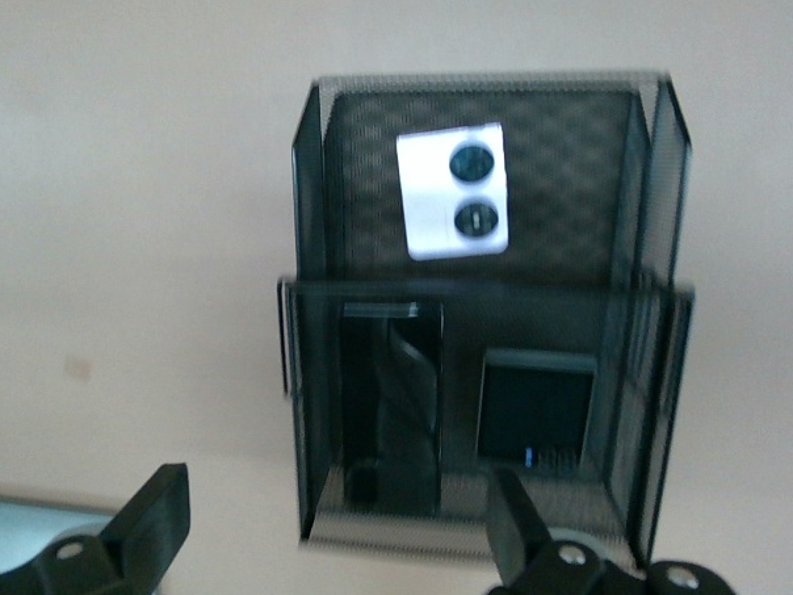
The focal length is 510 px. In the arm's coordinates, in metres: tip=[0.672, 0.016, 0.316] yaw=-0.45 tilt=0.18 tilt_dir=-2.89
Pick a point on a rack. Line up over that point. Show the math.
Rack: at (661, 238)
Spot straight below the gripper: (394, 318)
Gap right in the image ≈ 0.174 m
Gap up in the image ≈ 0.051 m
Image right, in the arm's axes = (cos(yaw), sin(yaw)) = (cos(-0.45), sin(-0.45)) = (0.900, -0.435)
Image up, in the arm's axes = (-sin(yaw), cos(yaw)) = (0.435, 0.900)
Move = gap right * image right + gap up * image up = 0.174 * (0.900, -0.435) + 0.051 * (0.435, 0.900) = (0.179, -0.030) m
New position = tip + move = (0.672, 0.016) + (0.179, -0.030) = (0.851, -0.014) m
Length of the move = sqrt(0.179^2 + (-0.030)^2) = 0.181 m
Lined up to begin with (within 0.02 m)? 0.181 >= 0.02, so no
